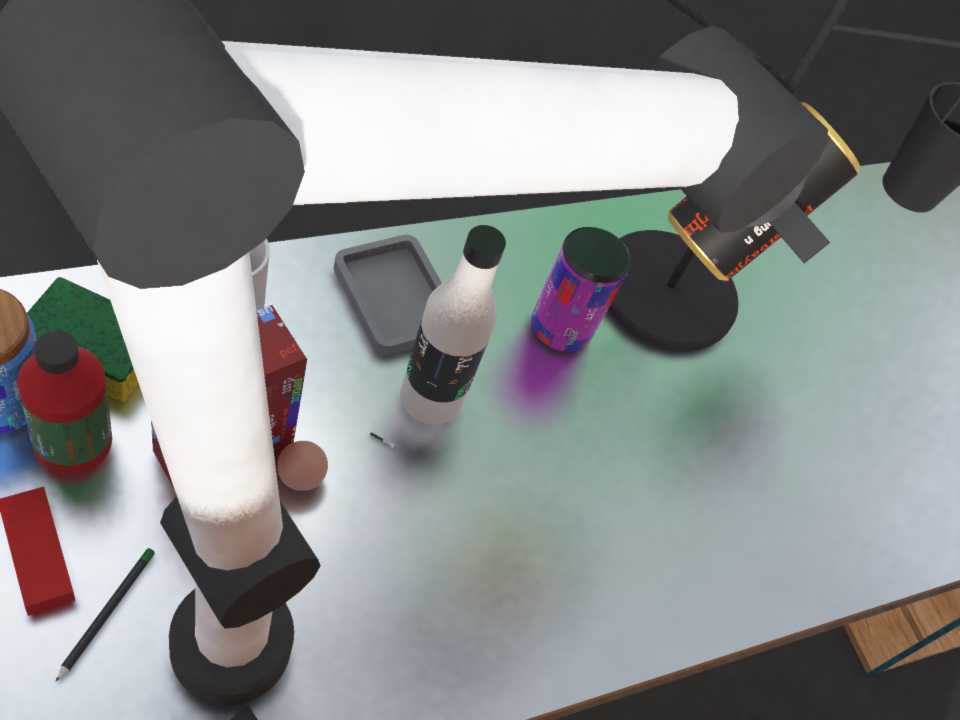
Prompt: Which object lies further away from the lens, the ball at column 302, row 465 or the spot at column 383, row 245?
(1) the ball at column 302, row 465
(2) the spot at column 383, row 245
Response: (2)

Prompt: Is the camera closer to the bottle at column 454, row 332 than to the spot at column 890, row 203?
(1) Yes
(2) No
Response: (1)

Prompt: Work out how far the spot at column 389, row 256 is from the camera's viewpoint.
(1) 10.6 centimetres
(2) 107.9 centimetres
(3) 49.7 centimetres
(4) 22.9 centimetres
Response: (2)

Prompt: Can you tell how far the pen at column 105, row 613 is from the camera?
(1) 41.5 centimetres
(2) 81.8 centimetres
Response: (2)

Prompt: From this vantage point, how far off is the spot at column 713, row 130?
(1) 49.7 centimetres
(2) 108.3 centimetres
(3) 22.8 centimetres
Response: (1)

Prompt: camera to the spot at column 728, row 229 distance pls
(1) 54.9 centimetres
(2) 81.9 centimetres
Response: (1)

